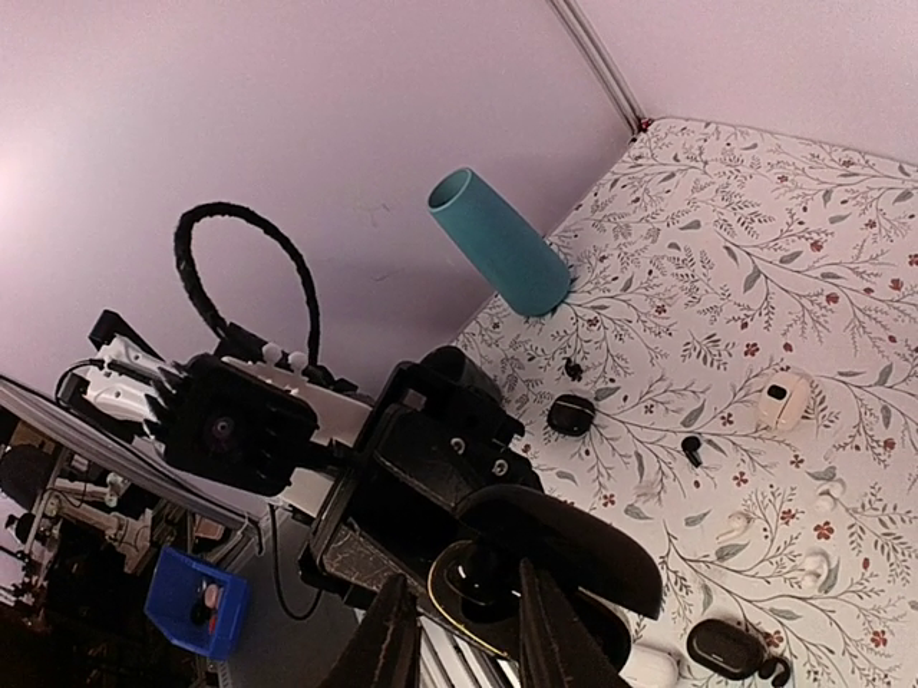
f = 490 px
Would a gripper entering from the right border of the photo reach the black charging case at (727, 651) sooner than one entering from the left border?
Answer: Yes
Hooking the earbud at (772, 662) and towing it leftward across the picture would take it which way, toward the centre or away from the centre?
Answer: Toward the centre
